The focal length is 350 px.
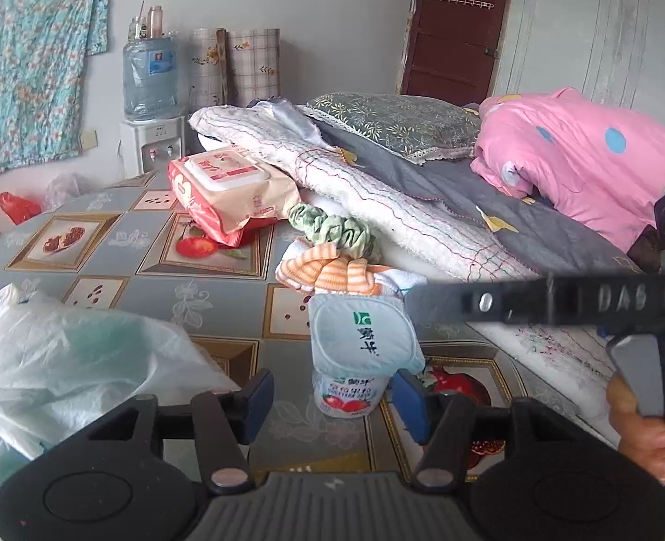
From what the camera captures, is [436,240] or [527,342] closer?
[527,342]

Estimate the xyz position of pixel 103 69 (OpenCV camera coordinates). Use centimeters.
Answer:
(-106.0, -96.5, 118.7)

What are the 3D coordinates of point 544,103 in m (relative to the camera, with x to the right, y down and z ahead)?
(0.431, -0.350, 0.566)

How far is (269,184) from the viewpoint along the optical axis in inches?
14.92

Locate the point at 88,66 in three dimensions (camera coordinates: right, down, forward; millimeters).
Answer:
(-1113, -966, 1122)

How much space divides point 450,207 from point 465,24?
8.254ft

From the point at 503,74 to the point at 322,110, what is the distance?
2.136 metres

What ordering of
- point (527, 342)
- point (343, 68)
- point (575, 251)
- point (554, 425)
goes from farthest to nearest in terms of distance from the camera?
point (343, 68) → point (575, 251) → point (527, 342) → point (554, 425)

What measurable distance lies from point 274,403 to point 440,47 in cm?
282.2

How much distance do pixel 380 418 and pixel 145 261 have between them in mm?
271

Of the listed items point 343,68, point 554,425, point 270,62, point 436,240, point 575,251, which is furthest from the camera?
point 343,68

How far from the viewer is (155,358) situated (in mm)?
132

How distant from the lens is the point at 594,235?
1.502 feet

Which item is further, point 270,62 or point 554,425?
point 270,62

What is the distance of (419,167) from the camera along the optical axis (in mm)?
484

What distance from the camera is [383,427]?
0.209 metres

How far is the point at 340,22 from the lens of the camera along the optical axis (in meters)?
1.926

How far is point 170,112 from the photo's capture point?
139.1cm

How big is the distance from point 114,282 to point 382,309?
259mm

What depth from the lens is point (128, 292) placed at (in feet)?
0.941

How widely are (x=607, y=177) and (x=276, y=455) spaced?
694 mm

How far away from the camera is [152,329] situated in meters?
0.145
